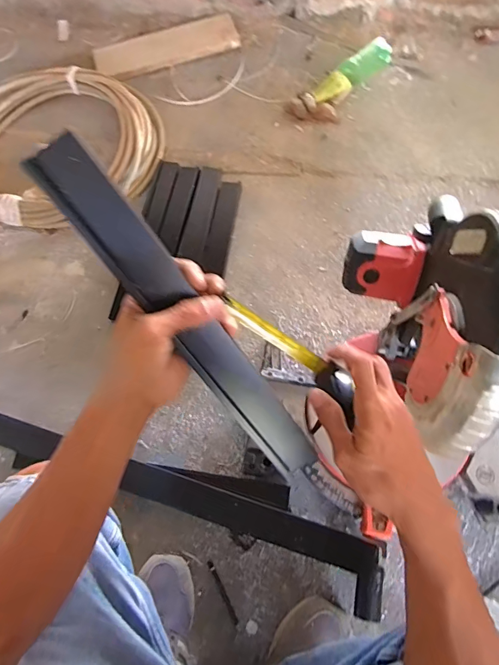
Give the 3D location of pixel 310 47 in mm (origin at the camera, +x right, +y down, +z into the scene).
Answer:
(149, -698, 1035)

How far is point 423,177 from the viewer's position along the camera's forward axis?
2.990 ft

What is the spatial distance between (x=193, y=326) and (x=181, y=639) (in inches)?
20.52

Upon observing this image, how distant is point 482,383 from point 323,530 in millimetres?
416

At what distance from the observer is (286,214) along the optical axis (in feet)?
2.949

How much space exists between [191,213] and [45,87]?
1.633ft

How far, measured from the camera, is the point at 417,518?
33.1 centimetres

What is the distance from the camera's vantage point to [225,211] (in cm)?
89.8

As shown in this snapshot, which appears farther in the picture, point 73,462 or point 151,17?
point 151,17

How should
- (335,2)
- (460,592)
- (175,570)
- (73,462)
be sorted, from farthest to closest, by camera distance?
(335,2) > (175,570) > (73,462) > (460,592)

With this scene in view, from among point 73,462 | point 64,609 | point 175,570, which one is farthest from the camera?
point 175,570

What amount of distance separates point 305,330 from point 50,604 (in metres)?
0.583

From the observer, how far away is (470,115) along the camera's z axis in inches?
37.00

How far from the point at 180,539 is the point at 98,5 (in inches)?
49.69

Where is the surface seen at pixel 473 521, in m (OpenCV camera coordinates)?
(0.367, 0.310, 0.693)

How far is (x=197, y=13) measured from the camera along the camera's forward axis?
42.44 inches

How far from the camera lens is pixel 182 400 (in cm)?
76.7

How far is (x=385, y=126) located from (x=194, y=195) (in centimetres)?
45.9

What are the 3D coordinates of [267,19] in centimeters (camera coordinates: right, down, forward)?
(4.6, -78.2, 105.5)

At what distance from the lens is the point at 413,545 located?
329mm

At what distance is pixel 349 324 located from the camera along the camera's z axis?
32.32 inches

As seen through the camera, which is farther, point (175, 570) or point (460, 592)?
point (175, 570)

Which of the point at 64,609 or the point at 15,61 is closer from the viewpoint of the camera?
the point at 64,609
